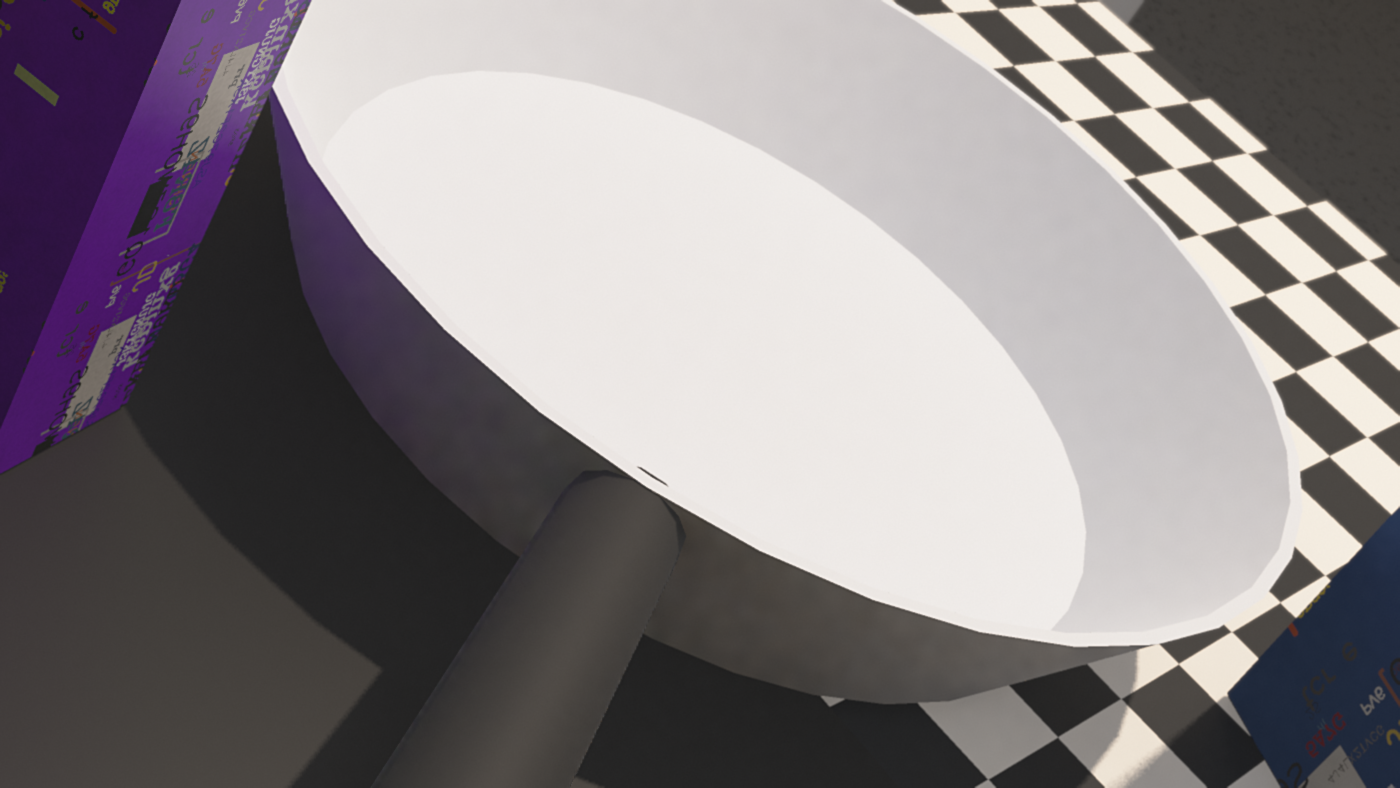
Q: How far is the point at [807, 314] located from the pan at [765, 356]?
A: 2.7cm
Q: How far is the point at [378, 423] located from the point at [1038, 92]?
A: 34.2cm
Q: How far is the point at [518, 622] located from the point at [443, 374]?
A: 7.8cm
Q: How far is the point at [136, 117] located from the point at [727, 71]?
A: 26.0cm
